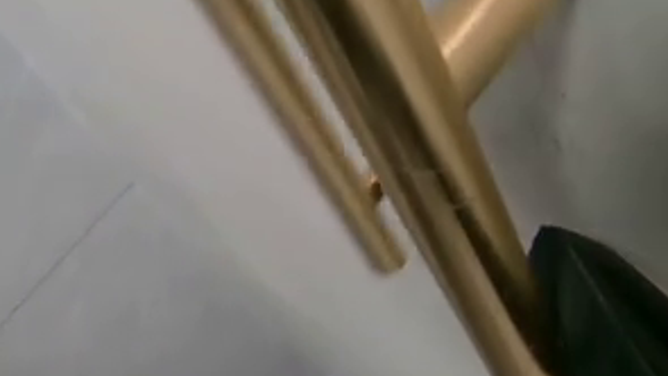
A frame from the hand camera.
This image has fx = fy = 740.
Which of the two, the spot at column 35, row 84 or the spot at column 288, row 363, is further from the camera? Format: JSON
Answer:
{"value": "spot at column 288, row 363"}
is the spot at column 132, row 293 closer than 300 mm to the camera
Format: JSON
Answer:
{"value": false}
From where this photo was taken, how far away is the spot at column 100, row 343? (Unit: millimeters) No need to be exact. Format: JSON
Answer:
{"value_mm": 607}
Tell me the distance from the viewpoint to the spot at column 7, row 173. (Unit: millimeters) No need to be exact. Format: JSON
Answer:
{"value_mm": 508}
